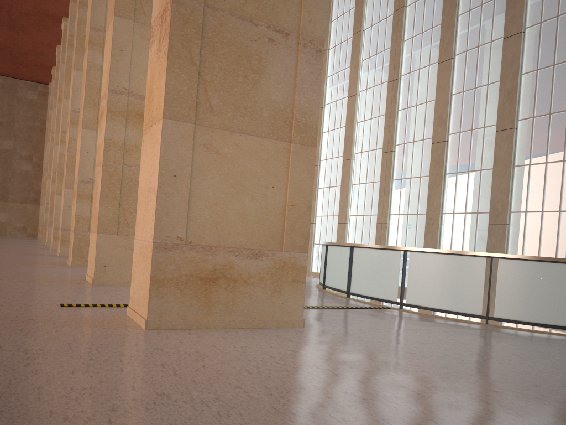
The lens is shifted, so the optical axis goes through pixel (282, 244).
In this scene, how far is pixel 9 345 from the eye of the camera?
20.9 ft

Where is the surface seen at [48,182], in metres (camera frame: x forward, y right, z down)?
(42.92, -20.59, -5.41)

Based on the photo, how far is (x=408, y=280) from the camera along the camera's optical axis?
44.4 ft

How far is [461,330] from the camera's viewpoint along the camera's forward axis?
35.6 ft

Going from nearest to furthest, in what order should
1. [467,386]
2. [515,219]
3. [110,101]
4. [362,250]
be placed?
[467,386], [110,101], [362,250], [515,219]

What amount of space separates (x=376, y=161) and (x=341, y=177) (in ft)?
10.1

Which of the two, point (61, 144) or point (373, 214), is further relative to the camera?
point (61, 144)

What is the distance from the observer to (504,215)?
58.7ft

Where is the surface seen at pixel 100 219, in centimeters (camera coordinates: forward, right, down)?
(1394, -521, -70)

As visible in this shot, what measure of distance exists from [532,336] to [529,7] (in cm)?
1323

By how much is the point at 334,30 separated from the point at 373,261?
19693 millimetres

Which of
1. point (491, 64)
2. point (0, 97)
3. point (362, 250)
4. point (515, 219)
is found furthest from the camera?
point (0, 97)

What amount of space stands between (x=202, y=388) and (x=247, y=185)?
4.54 metres

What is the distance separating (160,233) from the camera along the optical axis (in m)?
8.17

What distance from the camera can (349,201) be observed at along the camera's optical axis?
26.6m

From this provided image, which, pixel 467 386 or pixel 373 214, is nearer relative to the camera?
pixel 467 386

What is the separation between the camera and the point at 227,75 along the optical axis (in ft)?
28.4

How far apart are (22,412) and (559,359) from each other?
814cm

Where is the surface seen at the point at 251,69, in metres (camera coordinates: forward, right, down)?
(8.86, -0.57, -3.17)

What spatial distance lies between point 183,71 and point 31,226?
54050 mm

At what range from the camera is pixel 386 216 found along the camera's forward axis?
2365cm

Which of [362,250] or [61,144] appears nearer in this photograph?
[362,250]

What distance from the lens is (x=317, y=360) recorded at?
22.6ft
